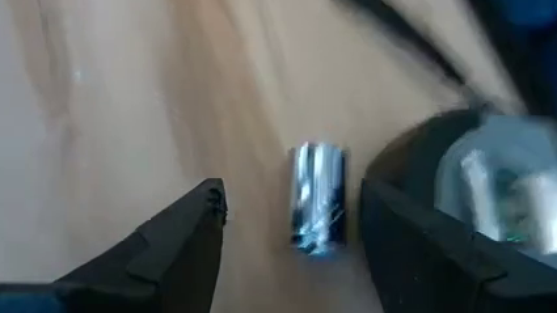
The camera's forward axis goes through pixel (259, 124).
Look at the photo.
From the gripper camera's point of view, where exactly is the small silver socket? Please answer with x, y, z in meters using the axes x right, y down, z forward. (0.015, 0.019, 0.111)
Find the black tape measure in the camera frame (x right, y down, z forward) and report its coordinates in meters. (0.061, 0.019, 0.104)
